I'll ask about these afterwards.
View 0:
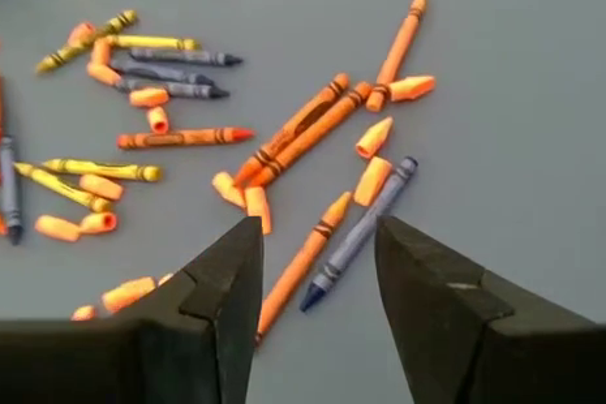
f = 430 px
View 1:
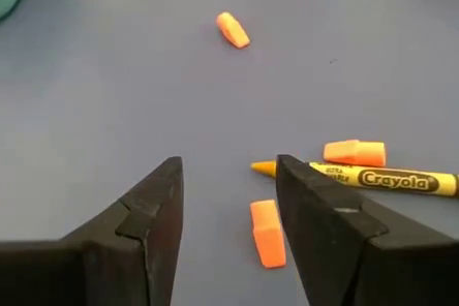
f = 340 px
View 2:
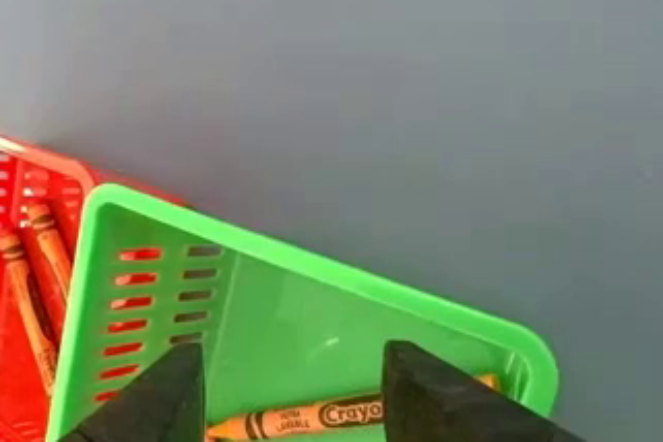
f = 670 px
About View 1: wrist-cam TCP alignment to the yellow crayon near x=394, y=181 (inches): right: 3, down: 1
